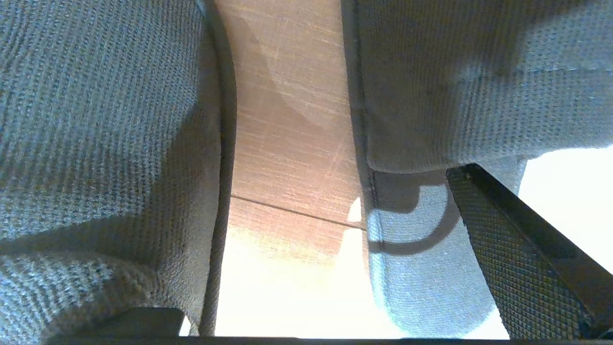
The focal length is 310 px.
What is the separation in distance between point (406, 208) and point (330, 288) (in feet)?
0.223

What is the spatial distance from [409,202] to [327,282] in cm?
6.9

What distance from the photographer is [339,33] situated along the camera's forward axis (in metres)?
0.124

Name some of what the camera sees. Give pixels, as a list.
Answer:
- slippers (96, 120)

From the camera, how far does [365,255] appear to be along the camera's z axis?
0.567 feet

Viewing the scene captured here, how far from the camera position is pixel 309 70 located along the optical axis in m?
0.128

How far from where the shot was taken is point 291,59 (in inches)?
4.95

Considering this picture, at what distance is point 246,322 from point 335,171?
11.1cm

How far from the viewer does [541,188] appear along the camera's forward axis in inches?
6.55

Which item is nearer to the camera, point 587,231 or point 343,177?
point 343,177

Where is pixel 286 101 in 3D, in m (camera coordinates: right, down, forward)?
(-0.009, -0.030, 0.133)

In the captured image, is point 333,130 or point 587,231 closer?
point 333,130

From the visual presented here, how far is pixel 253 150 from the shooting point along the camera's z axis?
0.461 ft

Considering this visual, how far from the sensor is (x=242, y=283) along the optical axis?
173mm

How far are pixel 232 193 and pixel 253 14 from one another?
7.9 cm

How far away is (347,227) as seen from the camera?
165 mm

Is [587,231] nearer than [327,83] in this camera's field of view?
No

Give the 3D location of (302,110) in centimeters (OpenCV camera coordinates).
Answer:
(-0.2, -2.7, 13.5)
